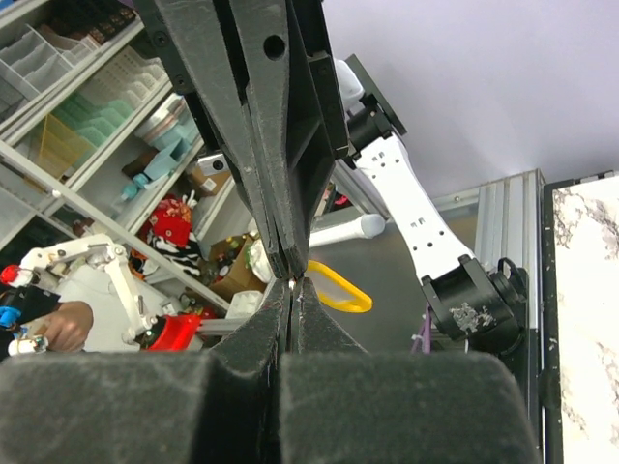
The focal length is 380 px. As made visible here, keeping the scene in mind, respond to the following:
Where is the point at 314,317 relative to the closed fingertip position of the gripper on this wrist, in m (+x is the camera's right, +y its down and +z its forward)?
(0.007, 0.003, -0.048)

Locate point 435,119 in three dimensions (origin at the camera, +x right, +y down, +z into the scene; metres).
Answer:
(0.195, -0.181, 0.598)

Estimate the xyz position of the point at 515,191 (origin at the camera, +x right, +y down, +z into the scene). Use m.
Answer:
(0.333, -0.069, 0.616)

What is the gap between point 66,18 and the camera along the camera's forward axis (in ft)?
6.282

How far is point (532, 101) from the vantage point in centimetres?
52.5

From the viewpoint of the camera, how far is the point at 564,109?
51.9 centimetres

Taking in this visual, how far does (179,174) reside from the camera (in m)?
2.086

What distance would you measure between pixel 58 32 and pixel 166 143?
0.730m

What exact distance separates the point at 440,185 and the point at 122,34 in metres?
2.108

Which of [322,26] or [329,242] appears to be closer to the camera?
[322,26]

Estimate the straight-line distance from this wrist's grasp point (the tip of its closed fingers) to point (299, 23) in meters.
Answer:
0.106

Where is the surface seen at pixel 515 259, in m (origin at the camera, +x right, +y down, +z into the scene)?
(0.291, 0.037, 0.542)

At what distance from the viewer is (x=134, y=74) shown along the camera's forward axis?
2231mm

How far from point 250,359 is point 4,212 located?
2521mm

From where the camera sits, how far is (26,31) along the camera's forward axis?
176.0 cm

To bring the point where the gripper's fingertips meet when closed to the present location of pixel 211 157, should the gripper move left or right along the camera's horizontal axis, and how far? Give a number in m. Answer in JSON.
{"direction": "left", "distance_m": 0.046}

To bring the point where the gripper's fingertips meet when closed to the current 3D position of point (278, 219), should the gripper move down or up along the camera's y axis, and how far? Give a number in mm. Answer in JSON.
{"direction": "up", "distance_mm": 24}

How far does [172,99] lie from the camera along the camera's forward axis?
2.122 meters

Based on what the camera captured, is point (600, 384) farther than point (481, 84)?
No

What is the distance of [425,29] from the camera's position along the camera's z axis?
49.3 cm

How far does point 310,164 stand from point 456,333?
29.9 cm

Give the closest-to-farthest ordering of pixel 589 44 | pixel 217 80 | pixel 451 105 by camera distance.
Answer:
pixel 217 80 → pixel 589 44 → pixel 451 105

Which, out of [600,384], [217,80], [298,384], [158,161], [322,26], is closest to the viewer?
[298,384]

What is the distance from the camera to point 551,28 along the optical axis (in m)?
0.448

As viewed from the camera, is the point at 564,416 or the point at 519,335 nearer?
the point at 564,416

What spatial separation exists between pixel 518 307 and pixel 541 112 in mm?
283

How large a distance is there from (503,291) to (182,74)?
1.204 feet
